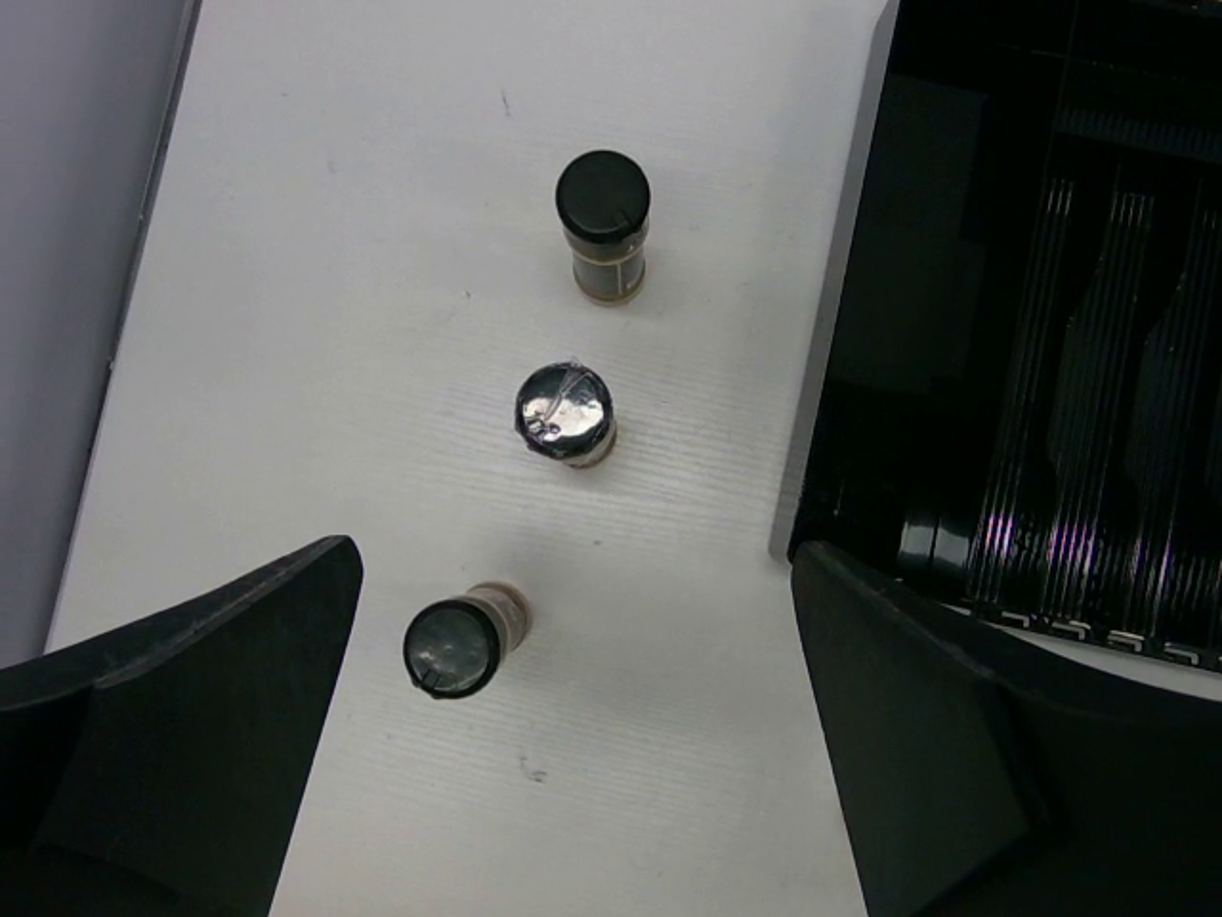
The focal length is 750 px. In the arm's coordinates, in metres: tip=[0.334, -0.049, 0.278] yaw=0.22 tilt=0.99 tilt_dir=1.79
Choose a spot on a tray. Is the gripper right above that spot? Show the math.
Tray: pixel (1032, 287)
Going straight down, the gripper lands at: (593, 554)
Offset right in the image ≈ 0.238 m
Offset up in the image ≈ 0.144 m
Image right, in the arm's axes = (cos(yaw), sin(yaw)) = (cos(0.22), sin(0.22)) = (0.976, 0.218)
Image up, in the arm's axes = (-sin(yaw), cos(yaw)) = (-0.218, 0.976)
Move = offset right × image right + offset up × image up = 0.238 × (0.976, 0.218) + 0.144 × (-0.218, 0.976) = (0.201, 0.192) m
New position = tip + move = (0.334, -0.049) + (0.201, 0.192) = (0.535, 0.143) m
Distance to move = √(0.201² + 0.192²) = 0.278 m
Lined up (within 0.02 m)? 0.278 ≥ 0.02, so no
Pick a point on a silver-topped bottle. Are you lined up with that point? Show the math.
Silver-topped bottle: pixel (568, 413)
Going straight down, the gripper lands at: (593, 554)
Offset right in the image ≈ -0.010 m
Offset up in the image ≈ 0.057 m
Image right, in the arm's axes = (cos(yaw), sin(yaw)) = (cos(0.22), sin(0.22)) = (0.976, 0.218)
Image up, in the arm's axes = (-sin(yaw), cos(yaw)) = (-0.218, 0.976)
Move = offset right × image right + offset up × image up = -0.010 × (0.976, 0.218) + 0.057 × (-0.218, 0.976) = (-0.022, 0.053) m
New position = tip + move = (0.334, -0.049) + (-0.022, 0.053) = (0.312, 0.004) m
Distance to move = √((-0.022)² + 0.053²) = 0.057 m
Lined up (within 0.02 m)? 0.057 ≥ 0.02, so no
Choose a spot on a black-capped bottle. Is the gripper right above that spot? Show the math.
Black-capped bottle: pixel (606, 228)
Going straight down, the gripper lands at: (593, 554)
Offset right in the image ≈ 0.006 m
Offset up in the image ≈ 0.137 m
Image right, in the arm's axes = (cos(yaw), sin(yaw)) = (cos(0.22), sin(0.22)) = (0.976, 0.218)
Image up, in the arm's axes = (-sin(yaw), cos(yaw)) = (-0.218, 0.976)
Move = offset right × image right + offset up × image up = 0.006 × (0.976, 0.218) + 0.137 × (-0.218, 0.976) = (-0.024, 0.135) m
New position = tip + move = (0.334, -0.049) + (-0.024, 0.135) = (0.310, 0.086) m
Distance to move = √((-0.024)² + 0.135²) = 0.137 m
Lined up (within 0.02 m)? 0.137 ≥ 0.02, so no
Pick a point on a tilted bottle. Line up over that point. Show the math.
Tilted bottle: pixel (463, 640)
Going straight down, the gripper lands at: (593, 554)
Offset right in the image ≈ -0.052 m
Offset up in the image ≈ -0.036 m
Image right, in the arm's axes = (cos(yaw), sin(yaw)) = (cos(0.22), sin(0.22)) = (0.976, 0.218)
Image up, in the arm's axes = (-sin(yaw), cos(yaw)) = (-0.218, 0.976)
Move = offset right × image right + offset up × image up = -0.052 × (0.976, 0.218) + (-0.036) × (-0.218, 0.976) = (-0.043, -0.046) m
New position = tip + move = (0.334, -0.049) + (-0.043, -0.046) = (0.291, -0.095) m
Distance to move = √((-0.043)² + (-0.046)²) = 0.063 m
Lined up before moving (within 0.02 m)? 0.063 ≥ 0.02, so no
